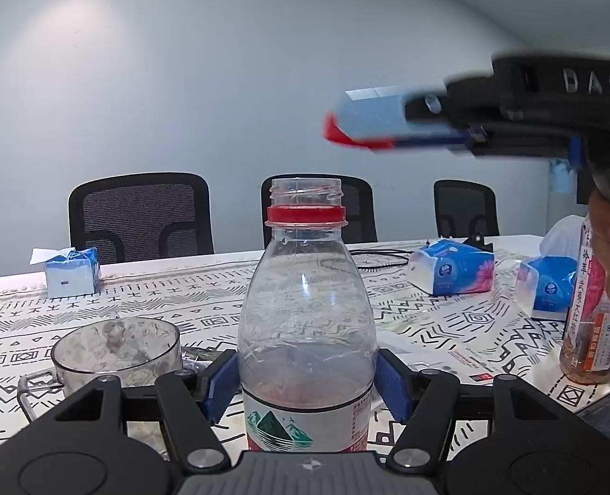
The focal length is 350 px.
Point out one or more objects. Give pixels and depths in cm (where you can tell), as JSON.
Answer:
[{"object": "clear plastic bottle", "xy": [307, 333]}, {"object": "cap", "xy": [340, 135], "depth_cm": 13.4}, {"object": "small labelled bottle", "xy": [590, 314], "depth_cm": 25.6}, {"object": "glass bowl", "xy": [116, 351]}]

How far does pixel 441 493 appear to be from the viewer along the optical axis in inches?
1.84

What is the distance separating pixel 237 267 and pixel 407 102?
0.750 metres

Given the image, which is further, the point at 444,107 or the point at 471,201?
the point at 471,201

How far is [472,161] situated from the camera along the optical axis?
246.5 cm

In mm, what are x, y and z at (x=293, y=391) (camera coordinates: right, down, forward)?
(-4, 52, 119)

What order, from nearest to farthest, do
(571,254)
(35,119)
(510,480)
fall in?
(510,480), (571,254), (35,119)

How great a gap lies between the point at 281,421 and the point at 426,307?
1.500ft

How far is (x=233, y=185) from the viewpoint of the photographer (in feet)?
6.017

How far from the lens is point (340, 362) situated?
0.121m

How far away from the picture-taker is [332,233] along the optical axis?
0.141 meters

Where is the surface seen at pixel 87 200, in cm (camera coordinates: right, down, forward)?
(-69.0, -16.4, 95.2)

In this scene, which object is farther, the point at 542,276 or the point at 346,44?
the point at 346,44

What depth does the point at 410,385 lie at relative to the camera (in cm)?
10.3

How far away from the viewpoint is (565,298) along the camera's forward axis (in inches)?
16.57

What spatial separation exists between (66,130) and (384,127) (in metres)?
1.904

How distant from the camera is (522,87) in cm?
8.2

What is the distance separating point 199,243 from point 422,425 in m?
1.076
